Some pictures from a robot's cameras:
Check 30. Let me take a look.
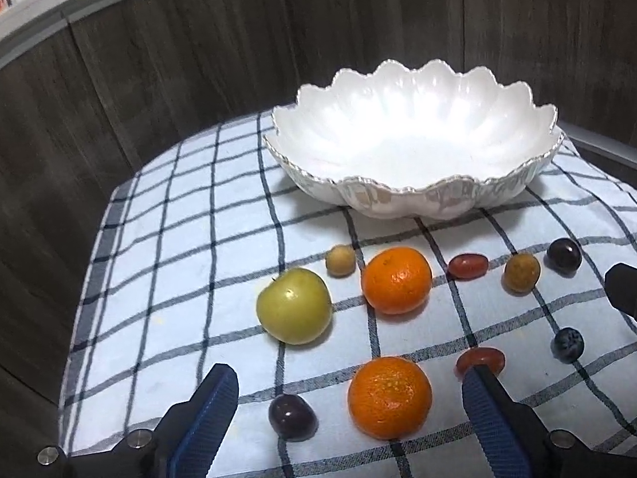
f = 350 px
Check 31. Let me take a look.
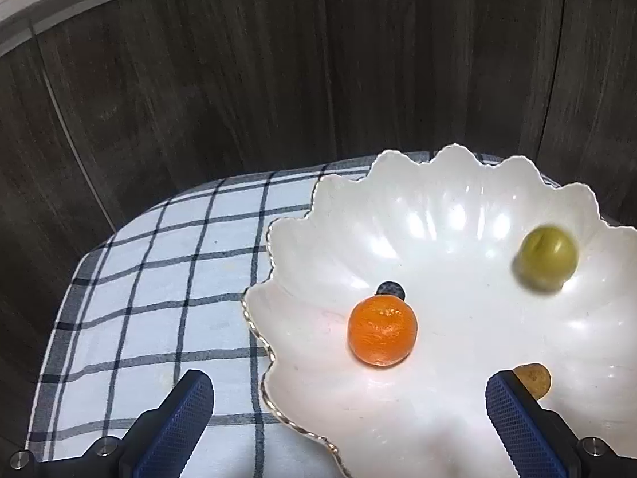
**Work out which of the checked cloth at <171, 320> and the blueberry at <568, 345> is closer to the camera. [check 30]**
The blueberry.

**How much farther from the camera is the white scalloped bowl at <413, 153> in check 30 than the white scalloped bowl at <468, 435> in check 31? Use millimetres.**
165 mm.

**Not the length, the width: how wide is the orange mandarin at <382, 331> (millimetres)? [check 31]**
46 mm.

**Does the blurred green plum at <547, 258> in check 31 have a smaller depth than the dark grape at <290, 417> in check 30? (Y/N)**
N.

